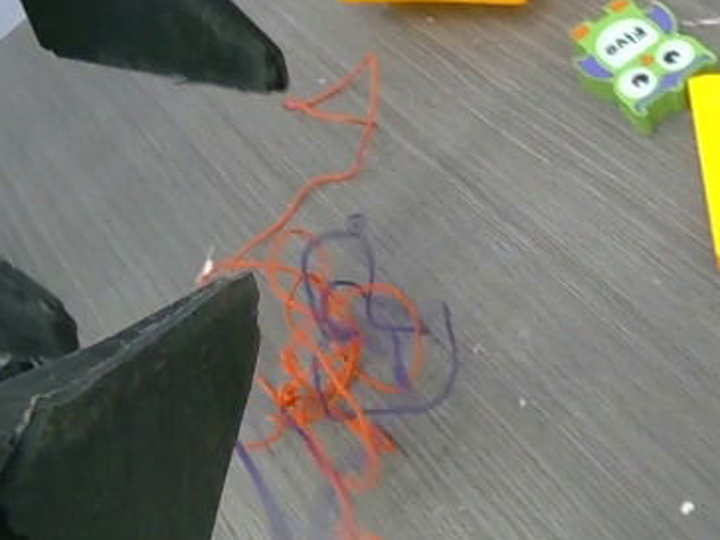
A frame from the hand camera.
Check which of the surface at (242, 64) and the surface at (26, 521) is farther from the camera.
Answer:
the surface at (242, 64)
Depth-wise, the surface at (198, 54) or the surface at (713, 184): which comes first?
Answer:
the surface at (198, 54)
which one is more distant the surface at (386, 509) or the surface at (20, 248)
Answer:
the surface at (20, 248)
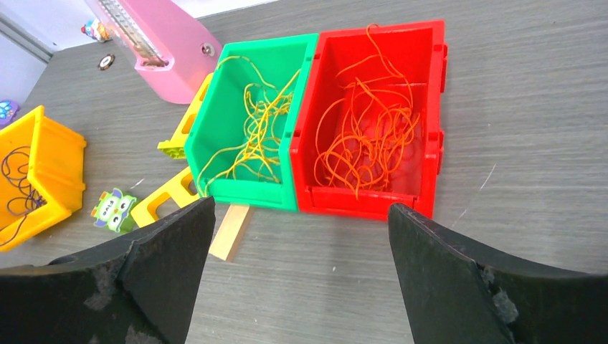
Check which of the surface at (7, 206) and the surface at (546, 270) is farther from the camera.
Answer:
the surface at (7, 206)
Depth-wise, the surface at (215, 102) or the surface at (384, 326): which comes first?
Answer:
the surface at (384, 326)
which one is more distant the surface at (15, 67) or the surface at (357, 277)
Answer:
the surface at (15, 67)
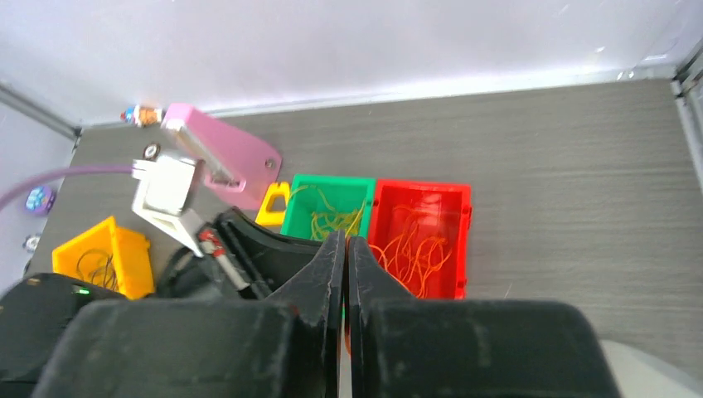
Check which of the surface at (652, 270) and the surface at (128, 194) is farther from the camera.
Answer:
the surface at (128, 194)
Depth-wise, the surface at (236, 230) or the surface at (300, 230): which comes first?
Answer:
the surface at (236, 230)
